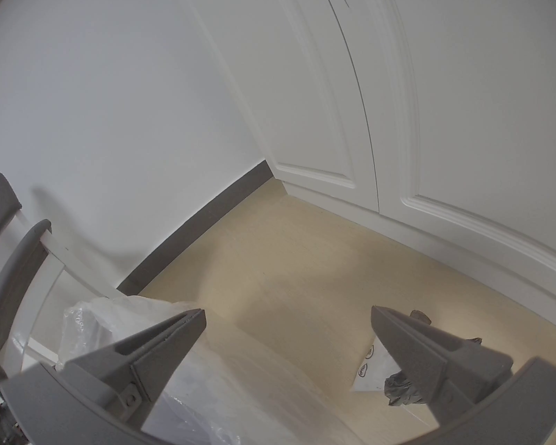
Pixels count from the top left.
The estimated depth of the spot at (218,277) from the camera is 53 cm.
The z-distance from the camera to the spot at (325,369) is 25 cm.
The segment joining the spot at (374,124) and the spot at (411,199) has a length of 13 cm.
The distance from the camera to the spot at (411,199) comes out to 25 cm.
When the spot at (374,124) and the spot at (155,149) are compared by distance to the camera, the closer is the spot at (374,124).
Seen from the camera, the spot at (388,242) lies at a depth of 37 cm.
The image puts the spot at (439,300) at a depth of 24 cm.
